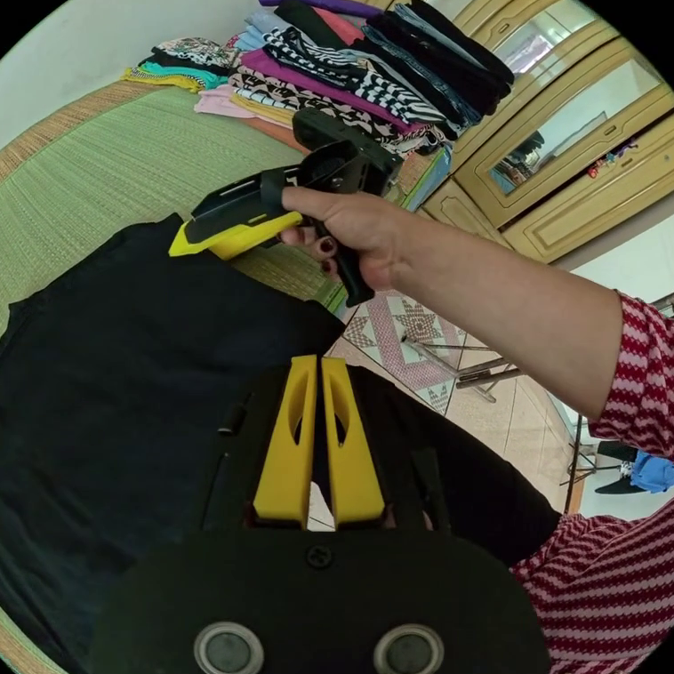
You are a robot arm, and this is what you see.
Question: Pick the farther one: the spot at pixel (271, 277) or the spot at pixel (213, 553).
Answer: The spot at pixel (271, 277).

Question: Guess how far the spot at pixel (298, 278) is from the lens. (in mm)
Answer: 352 mm.

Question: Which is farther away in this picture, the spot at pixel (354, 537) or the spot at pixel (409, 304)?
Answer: The spot at pixel (409, 304).

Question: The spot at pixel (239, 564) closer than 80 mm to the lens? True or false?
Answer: True.

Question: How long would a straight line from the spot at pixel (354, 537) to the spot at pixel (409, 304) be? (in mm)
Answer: 1422 mm.

